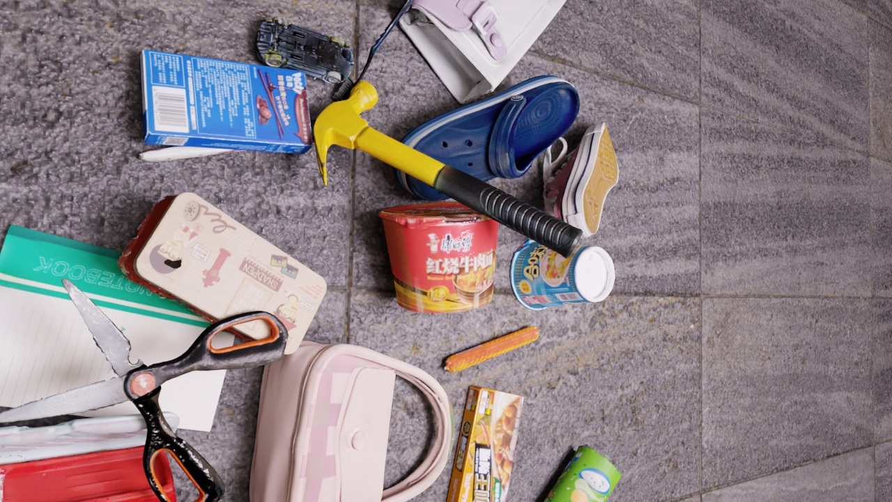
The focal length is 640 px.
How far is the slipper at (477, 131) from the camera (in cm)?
75.1
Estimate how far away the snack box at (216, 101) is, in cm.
62.7
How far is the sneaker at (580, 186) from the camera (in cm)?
87.2
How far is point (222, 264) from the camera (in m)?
0.561
